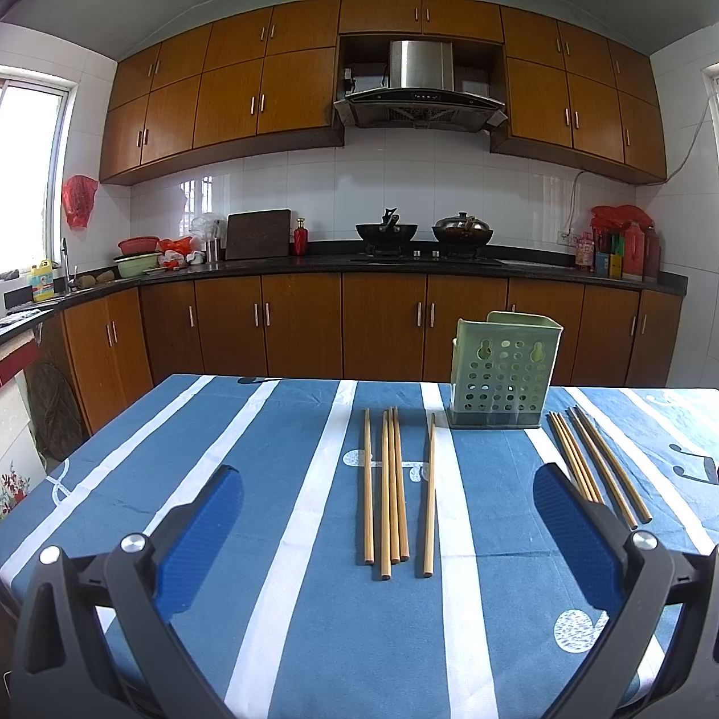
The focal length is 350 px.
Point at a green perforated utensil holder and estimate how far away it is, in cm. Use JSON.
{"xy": [503, 358], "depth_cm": 39.7}
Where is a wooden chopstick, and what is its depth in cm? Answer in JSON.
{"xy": [592, 431], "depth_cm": 41.6}
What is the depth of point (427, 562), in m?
0.232
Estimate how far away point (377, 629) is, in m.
0.182
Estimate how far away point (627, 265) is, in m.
1.611
